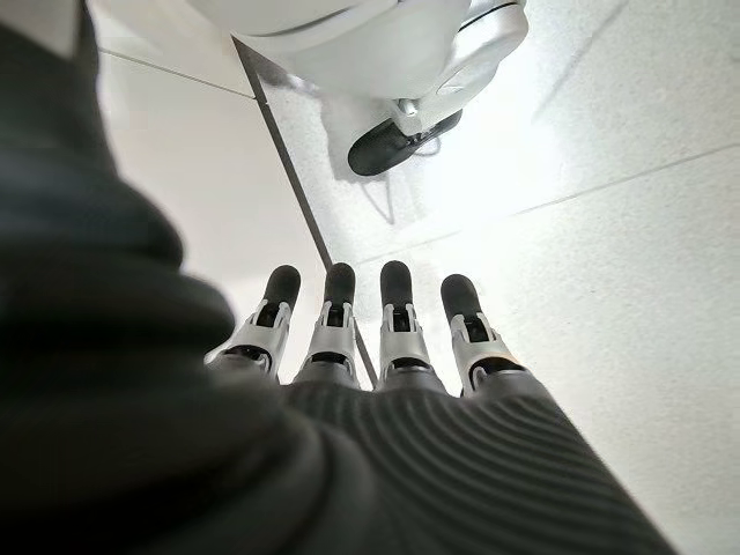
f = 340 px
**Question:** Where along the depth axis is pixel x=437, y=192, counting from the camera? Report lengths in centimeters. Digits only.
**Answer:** 55.2

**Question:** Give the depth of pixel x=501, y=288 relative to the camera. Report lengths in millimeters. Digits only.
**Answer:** 567

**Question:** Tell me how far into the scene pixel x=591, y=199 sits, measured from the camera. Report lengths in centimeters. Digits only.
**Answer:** 49.5

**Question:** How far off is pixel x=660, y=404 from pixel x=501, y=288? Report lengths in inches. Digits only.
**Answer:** 12.4

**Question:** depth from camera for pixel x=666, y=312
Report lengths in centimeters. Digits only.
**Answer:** 50.8

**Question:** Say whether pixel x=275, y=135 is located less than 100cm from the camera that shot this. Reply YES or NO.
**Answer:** YES

